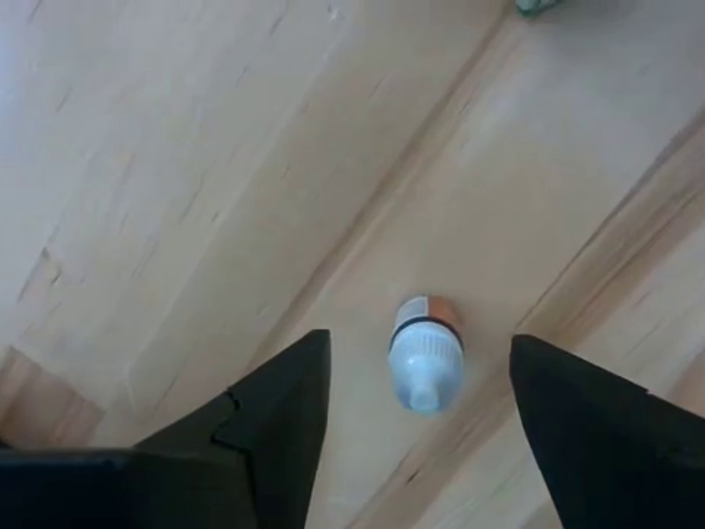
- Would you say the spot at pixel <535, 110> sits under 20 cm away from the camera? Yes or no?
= Yes.
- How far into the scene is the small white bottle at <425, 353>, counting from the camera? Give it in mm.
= 111
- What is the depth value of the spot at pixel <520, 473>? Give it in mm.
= 142
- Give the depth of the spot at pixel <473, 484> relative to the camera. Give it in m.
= 0.146
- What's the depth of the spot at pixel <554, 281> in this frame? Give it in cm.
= 12.9
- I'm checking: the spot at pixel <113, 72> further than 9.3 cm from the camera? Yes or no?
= Yes.
